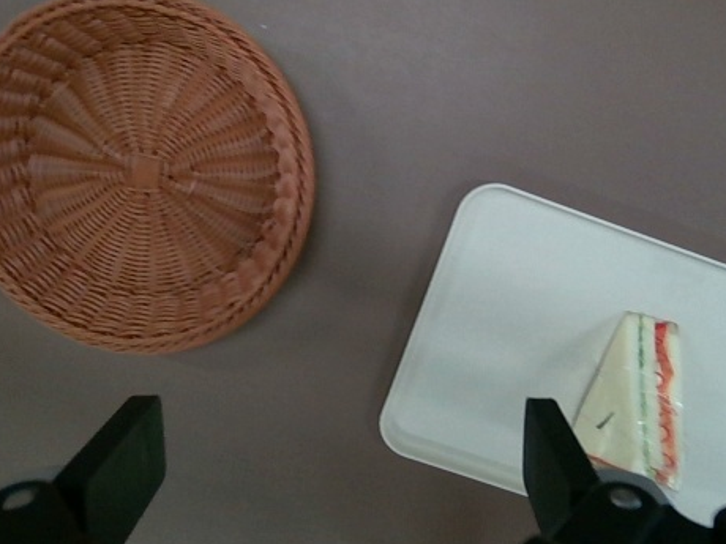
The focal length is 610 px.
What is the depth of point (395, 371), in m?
0.560
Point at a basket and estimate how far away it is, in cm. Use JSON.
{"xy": [130, 169], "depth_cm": 52.6}
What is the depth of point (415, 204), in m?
0.539
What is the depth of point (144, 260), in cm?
53.7
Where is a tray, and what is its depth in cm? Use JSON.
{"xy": [516, 311], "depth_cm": 55.1}
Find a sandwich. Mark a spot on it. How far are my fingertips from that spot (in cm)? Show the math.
Where the fingertips would meet: pixel (348, 404), depth ≈ 16.3 cm
Sandwich: pixel (643, 398), depth ≈ 50.0 cm
Ahead = object depth - fingertip depth = 50.0 - 16.3 = 33.7 cm
Right of the fingertips ≈ 21.6 cm
Down from the fingertips ≈ 10.3 cm
Distance = √(ahead² + right² + down²) = √(33.7² + 21.6² + 10.3²) = 41.3 cm
